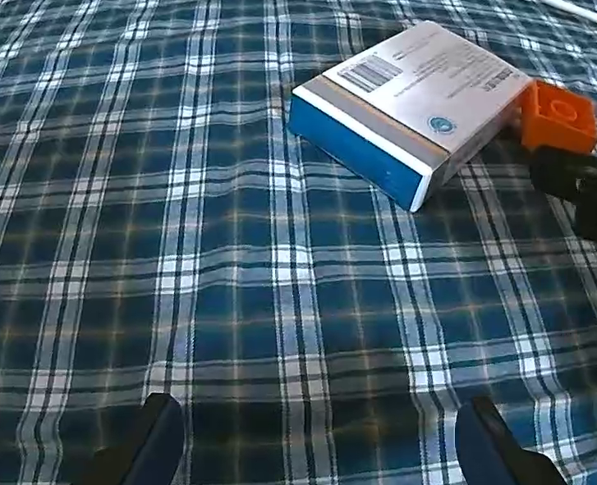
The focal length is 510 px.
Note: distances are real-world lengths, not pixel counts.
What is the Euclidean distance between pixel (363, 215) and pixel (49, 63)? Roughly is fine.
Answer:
7 inches
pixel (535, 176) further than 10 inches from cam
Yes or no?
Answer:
no
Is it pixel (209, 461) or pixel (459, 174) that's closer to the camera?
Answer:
pixel (209, 461)
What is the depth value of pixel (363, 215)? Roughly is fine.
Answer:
7 inches
